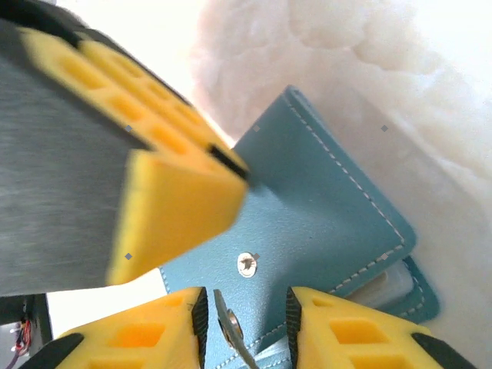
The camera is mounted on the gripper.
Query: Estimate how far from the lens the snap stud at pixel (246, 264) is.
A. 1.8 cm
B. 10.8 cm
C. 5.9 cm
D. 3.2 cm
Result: B
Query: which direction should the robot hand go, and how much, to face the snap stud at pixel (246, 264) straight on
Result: Left by 0.0 cm and up by 0.1 cm.
